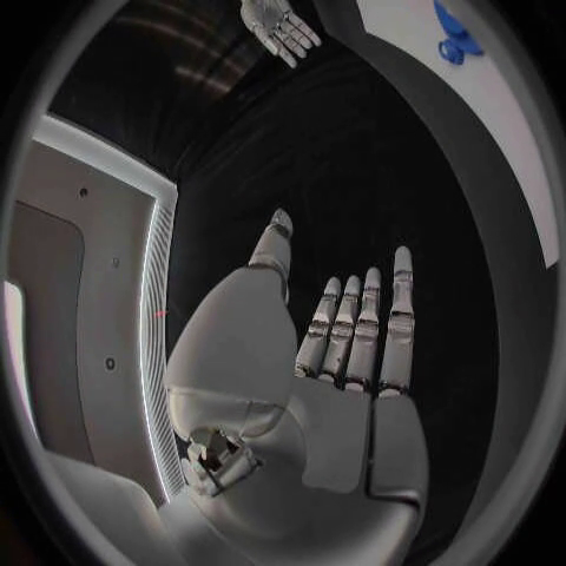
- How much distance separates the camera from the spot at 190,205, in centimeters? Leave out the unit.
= 123.1
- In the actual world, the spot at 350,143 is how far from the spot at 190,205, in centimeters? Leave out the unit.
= 133.1
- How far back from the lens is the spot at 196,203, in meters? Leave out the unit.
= 1.171
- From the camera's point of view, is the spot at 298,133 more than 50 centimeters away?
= yes
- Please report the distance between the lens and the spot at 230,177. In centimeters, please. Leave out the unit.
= 94.4
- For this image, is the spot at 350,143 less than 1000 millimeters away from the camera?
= yes
